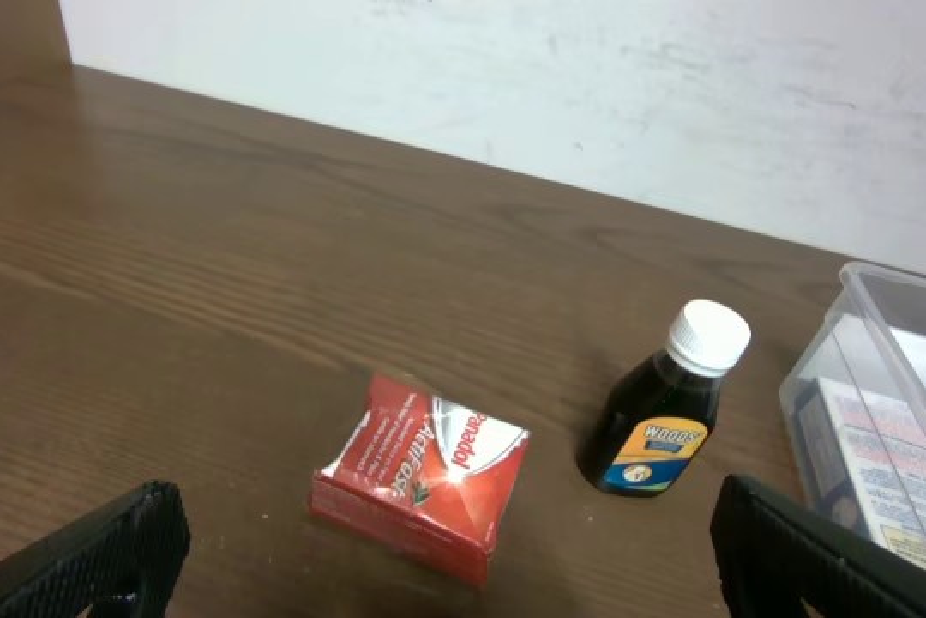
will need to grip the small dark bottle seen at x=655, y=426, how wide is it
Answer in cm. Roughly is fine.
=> 5 cm
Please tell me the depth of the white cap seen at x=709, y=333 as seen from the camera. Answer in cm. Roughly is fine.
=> 23 cm
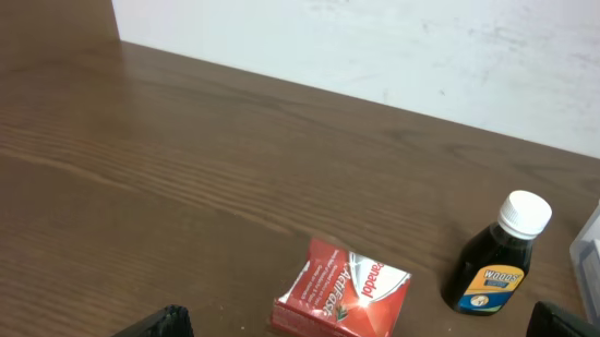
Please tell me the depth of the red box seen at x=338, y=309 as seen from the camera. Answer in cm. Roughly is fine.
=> 24 cm
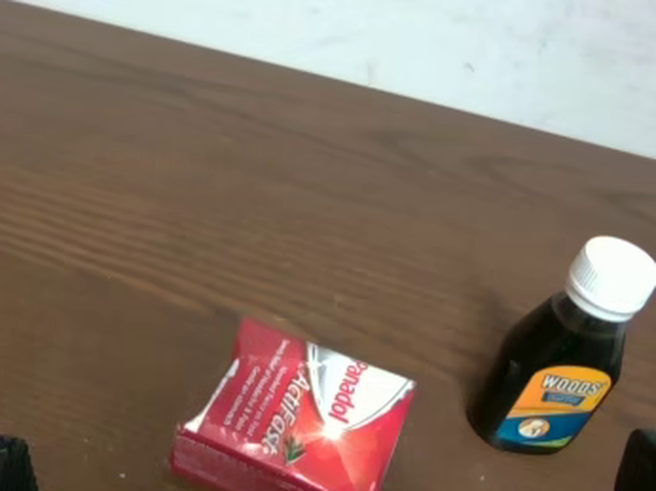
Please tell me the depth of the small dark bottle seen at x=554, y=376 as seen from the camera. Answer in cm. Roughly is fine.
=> 26 cm
